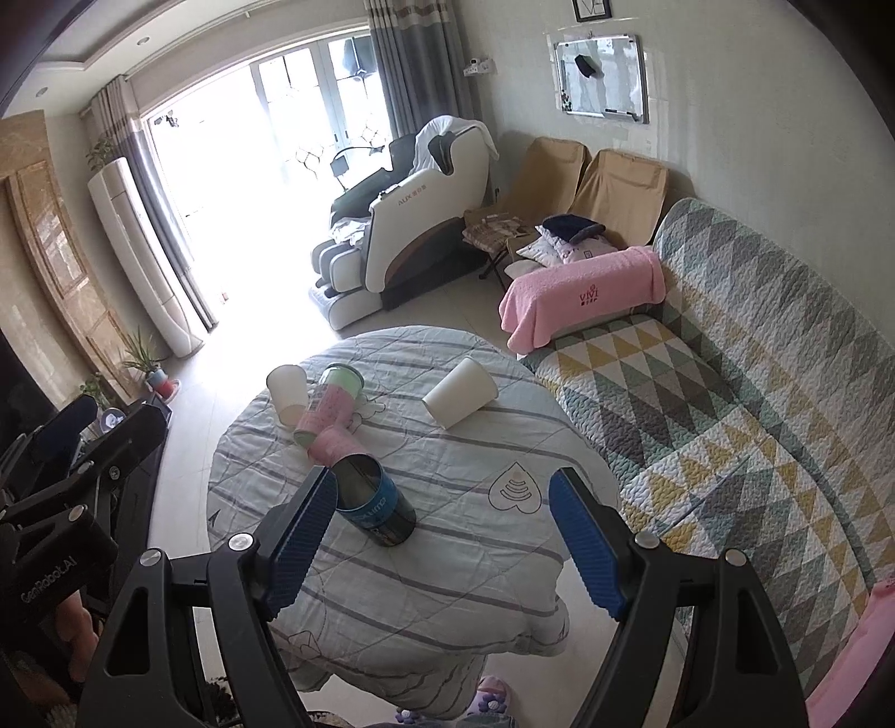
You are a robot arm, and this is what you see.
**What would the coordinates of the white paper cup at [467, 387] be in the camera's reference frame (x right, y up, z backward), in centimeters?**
[3.5, -0.5, -45.5]

